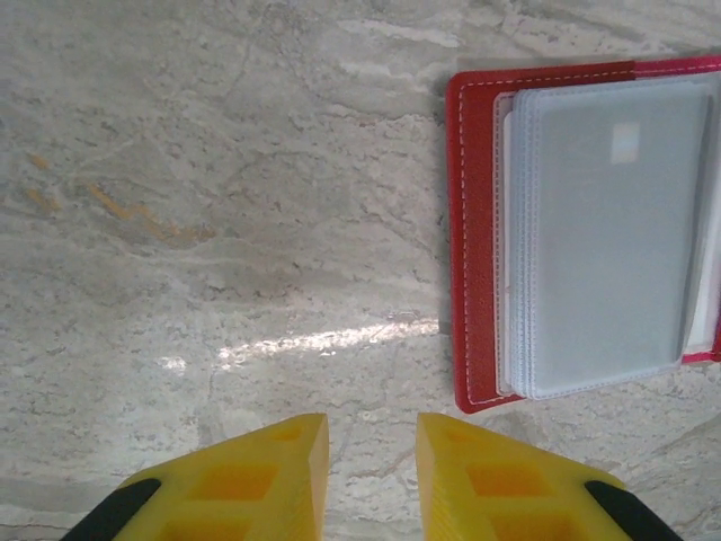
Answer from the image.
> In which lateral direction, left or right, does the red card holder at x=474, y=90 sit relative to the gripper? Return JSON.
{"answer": "right"}
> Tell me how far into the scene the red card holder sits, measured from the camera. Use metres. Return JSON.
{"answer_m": 0.117}
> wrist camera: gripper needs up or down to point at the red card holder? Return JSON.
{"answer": "up"}
